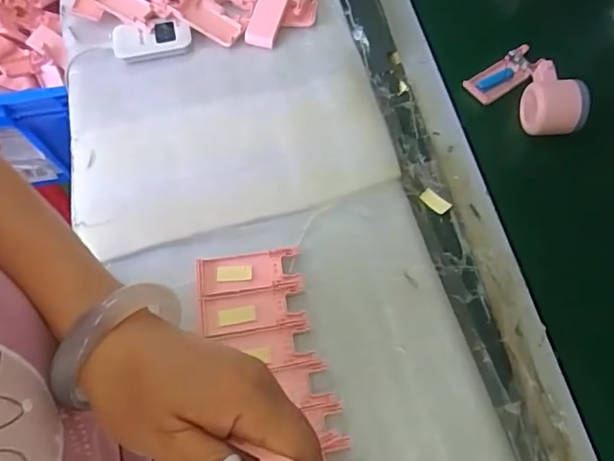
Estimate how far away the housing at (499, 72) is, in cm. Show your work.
Endpoints: (464, 88), (529, 46)
Physical size ≈ 9.4 cm
Size in pixels = √((529 - 464)² + (88 - 46)²) = 77 px
Focal length ≈ 510 px
Distance = focal length × physical size / size in pixels = 510 × 9.4 / 77 = 62.3 cm
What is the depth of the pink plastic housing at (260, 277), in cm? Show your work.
Endpoints: (197, 287), (296, 273)
Physical size ≈ 10.1 cm
Size in pixels = √((296 - 197)² + (287 - 273)²) = 100 px
Distance = focal length × physical size / size in pixels = 510 × 10.1 / 100 = 51.5 cm
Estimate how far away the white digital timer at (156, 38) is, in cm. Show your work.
Endpoints: (112, 44), (191, 36)
Physical size ≈ 10.1 cm
Size in pixels = √((191 - 112)² + (44 - 36)²) = 79 px
Distance = focal length × physical size / size in pixels = 510 × 10.1 / 79 = 65.2 cm
